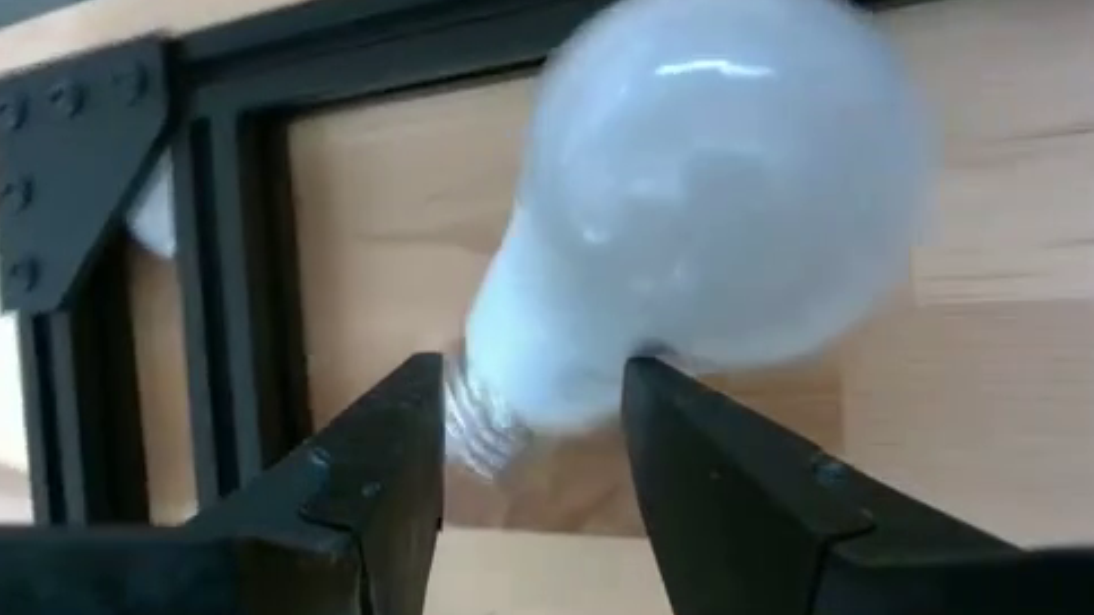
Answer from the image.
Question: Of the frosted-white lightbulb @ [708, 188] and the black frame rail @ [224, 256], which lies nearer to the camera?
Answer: The frosted-white lightbulb

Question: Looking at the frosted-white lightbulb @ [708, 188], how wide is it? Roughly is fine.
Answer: 7 centimetres

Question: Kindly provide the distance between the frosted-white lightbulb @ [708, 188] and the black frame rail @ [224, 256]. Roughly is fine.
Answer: 10 centimetres

